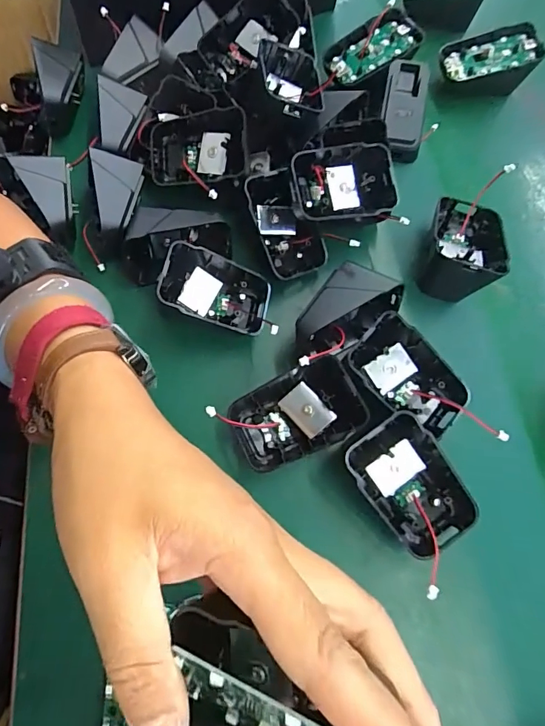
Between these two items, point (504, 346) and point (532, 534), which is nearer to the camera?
point (532, 534)

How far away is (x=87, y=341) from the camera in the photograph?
0.595ft

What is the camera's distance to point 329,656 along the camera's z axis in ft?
0.400

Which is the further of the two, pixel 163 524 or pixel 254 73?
pixel 254 73

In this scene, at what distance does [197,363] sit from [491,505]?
0.649 ft

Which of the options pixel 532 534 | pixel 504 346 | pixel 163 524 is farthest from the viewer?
pixel 504 346

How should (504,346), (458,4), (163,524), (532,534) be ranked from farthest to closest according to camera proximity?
(458,4) → (504,346) → (532,534) → (163,524)

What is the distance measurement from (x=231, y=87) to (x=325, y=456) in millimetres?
266

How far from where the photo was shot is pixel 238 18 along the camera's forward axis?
312mm

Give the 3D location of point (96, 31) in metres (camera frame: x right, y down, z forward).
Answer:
(-0.144, -0.270, 0.320)

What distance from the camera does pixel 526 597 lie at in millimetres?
284

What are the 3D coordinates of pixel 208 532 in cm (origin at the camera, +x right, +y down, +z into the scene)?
(-2.1, 4.9, 13.5)

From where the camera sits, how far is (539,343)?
1.061ft

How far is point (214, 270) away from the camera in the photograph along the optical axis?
0.279 m

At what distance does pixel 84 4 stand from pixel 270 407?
0.331 metres

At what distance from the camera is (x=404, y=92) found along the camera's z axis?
0.331 metres

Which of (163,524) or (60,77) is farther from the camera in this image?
(60,77)

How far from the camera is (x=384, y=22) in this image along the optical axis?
345 millimetres

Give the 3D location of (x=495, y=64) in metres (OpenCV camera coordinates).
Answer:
(0.173, -0.240, 0.362)

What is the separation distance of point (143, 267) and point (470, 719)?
0.316 m

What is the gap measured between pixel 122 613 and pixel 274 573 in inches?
1.76

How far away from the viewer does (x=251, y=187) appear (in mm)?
276

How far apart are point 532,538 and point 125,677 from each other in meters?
0.247
